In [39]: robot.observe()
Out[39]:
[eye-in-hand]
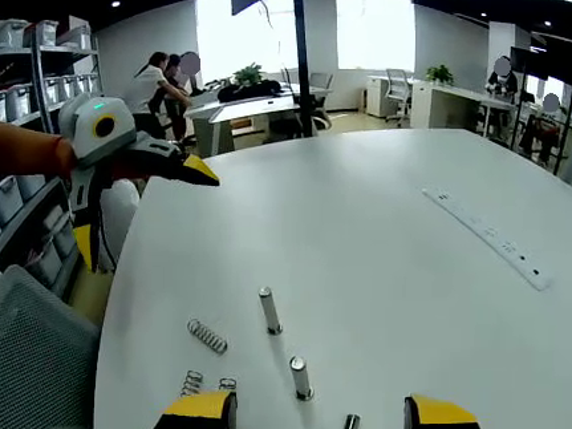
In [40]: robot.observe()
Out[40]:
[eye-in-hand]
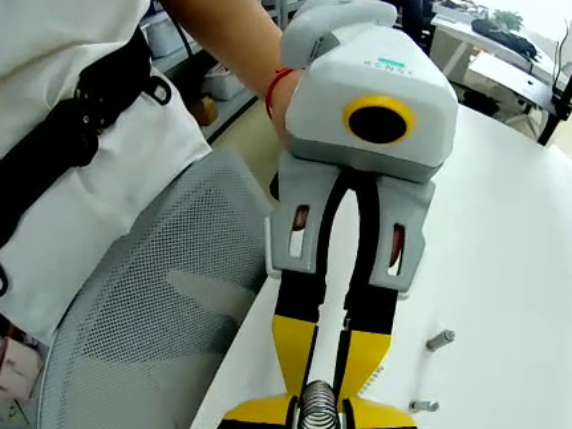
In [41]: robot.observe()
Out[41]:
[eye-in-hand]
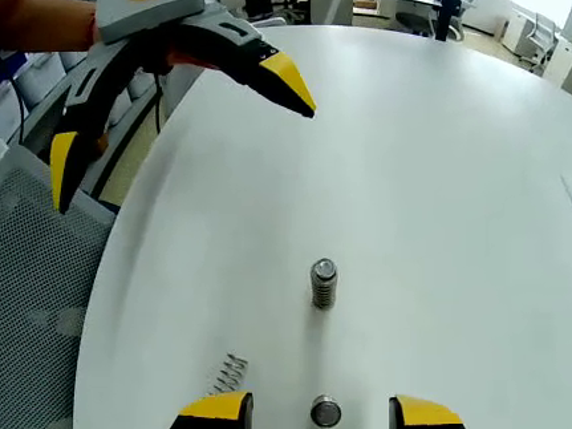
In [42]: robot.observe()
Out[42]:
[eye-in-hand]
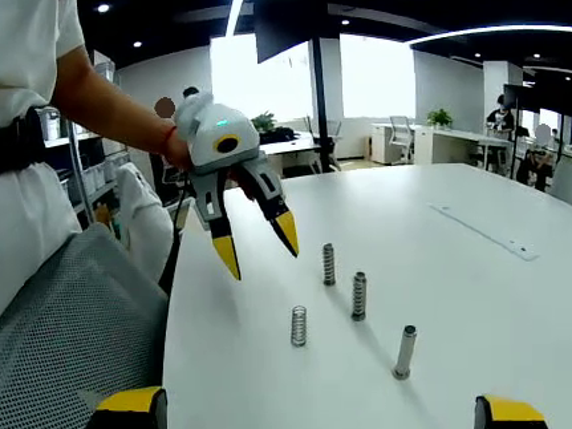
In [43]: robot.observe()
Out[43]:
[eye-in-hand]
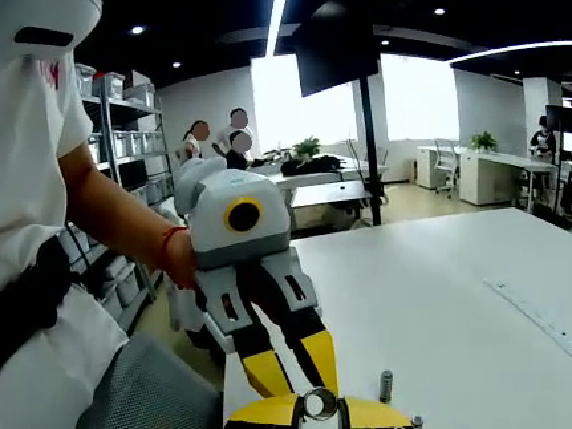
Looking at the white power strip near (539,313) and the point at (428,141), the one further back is the point at (428,141).
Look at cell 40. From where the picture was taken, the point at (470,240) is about 0.37m away.
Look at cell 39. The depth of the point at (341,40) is 4.11m.
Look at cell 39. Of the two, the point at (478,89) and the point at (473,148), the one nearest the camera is the point at (473,148).
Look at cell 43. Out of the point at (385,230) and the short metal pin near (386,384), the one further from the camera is the point at (385,230).
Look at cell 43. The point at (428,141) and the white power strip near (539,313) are 5.07m apart.
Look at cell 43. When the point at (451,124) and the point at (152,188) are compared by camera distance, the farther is the point at (451,124).
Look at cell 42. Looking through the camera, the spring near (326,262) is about 0.36m away.
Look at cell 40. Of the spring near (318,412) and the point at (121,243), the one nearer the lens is the spring near (318,412).
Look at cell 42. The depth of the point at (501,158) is 3.42m.
